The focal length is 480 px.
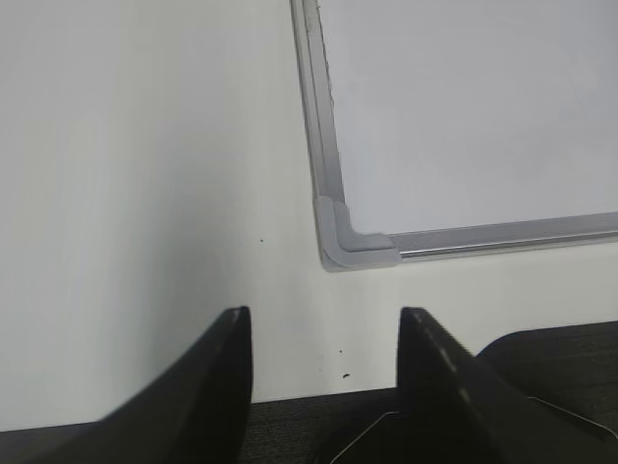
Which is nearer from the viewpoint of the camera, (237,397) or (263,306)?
(237,397)

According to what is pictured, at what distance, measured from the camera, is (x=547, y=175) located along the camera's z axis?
0.33 metres

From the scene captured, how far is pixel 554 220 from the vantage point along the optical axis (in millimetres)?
323

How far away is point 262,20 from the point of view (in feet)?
1.16

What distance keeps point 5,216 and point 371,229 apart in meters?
0.23

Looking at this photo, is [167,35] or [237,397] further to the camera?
[167,35]

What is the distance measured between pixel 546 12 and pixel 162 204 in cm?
31.5

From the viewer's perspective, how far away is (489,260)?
320 mm

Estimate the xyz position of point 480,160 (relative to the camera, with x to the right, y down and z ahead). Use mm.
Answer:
(118, -49, 331)

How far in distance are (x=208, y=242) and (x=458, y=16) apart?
0.25 meters

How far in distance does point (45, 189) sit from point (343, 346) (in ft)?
0.71

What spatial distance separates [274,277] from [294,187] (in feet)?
0.20

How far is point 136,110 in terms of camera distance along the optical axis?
33.3 centimetres

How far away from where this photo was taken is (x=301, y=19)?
0.35 m

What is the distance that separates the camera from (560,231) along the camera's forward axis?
0.32 m

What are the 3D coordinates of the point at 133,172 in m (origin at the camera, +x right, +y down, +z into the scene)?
(-0.117, -0.040, 0.322)

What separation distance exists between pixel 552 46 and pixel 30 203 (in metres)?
0.38

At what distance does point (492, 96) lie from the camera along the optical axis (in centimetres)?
34.3

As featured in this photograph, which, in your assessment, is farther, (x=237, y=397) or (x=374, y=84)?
(x=374, y=84)

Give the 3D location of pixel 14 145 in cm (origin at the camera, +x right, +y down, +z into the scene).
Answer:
(-19.6, -5.8, 32.2)

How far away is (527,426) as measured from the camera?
71 millimetres
